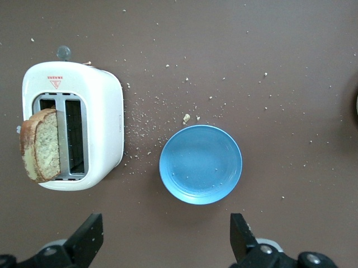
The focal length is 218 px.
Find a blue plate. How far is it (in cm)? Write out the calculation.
Pixel: (200, 163)
Endpoints: (159, 165), (242, 165)
Size in pixels = 242 - 159 = 83 px
Actual size: about 19.9 cm
Distance = focal length * actual size / size in pixels = 218 * 19.9 / 83 = 52.3 cm
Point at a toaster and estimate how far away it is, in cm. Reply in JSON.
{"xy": [101, 128], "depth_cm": 37.3}
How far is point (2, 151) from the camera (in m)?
0.522
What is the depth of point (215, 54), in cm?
49.9
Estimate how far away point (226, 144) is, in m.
0.519
